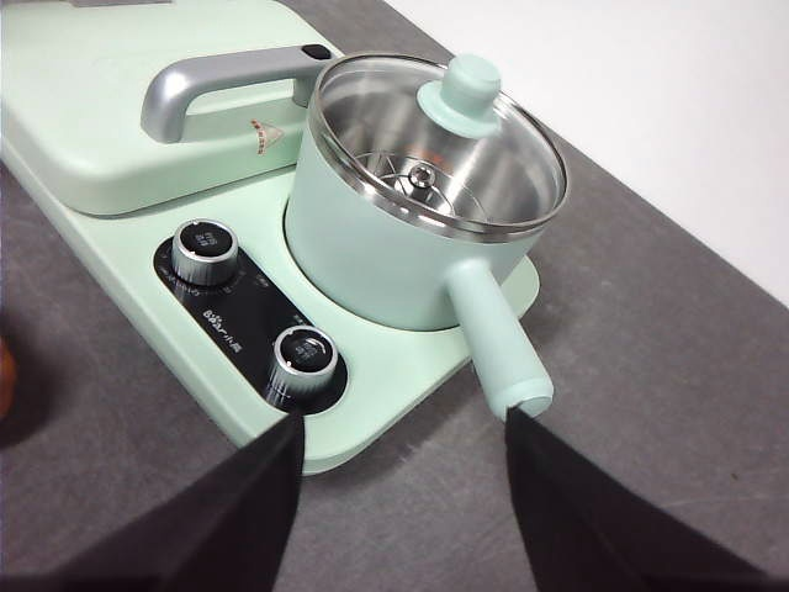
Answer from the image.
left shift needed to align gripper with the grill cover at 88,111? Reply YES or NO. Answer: YES
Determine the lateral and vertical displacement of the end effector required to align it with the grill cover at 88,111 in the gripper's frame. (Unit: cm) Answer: Move 17.9 centimeters left and 5.4 centimeters up.
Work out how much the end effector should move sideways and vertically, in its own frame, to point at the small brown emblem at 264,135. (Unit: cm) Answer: It's 9.1 centimeters left and 3.8 centimeters up.
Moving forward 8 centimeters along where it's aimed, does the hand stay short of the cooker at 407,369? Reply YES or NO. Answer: YES
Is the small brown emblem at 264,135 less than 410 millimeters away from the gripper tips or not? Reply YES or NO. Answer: YES
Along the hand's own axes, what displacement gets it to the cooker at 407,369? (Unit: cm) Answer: Move 0.1 centimeters right, 8.4 centimeters down and 17.8 centimeters forward.
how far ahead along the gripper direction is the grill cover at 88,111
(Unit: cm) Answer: The grill cover at 88,111: 22.8 centimeters.
